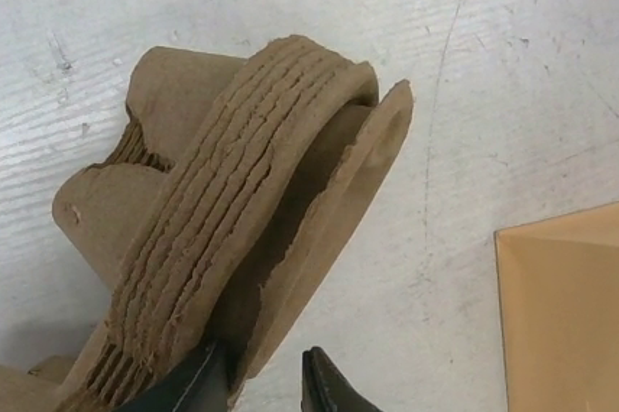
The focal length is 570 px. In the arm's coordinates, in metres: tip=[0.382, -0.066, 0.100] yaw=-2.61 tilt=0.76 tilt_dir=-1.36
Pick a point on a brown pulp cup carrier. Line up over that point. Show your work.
Brown pulp cup carrier: pixel (245, 172)
Spot straight below the gripper: (262, 356)
Error right in the image ≈ -0.006 m
Error up in the image ≈ 0.047 m
Image right, in the arm's axes = (cos(yaw), sin(yaw)) = (cos(-2.61), sin(-2.61)) = (-0.862, -0.507)
Image up, in the arm's axes = (-sin(yaw), cos(yaw)) = (0.507, -0.862)
Move = error right · image right + error up · image up = -0.006 · (-0.862, -0.507) + 0.047 · (0.507, -0.862) = (0.029, -0.037) m
Goal = tip + move = (0.382, -0.066) + (0.029, -0.037) = (0.411, -0.103) m
Length of the move = √(0.029² + (-0.037)²) = 0.047 m
Lined up already (within 0.02 m)? 0.047 ≥ 0.02, so no
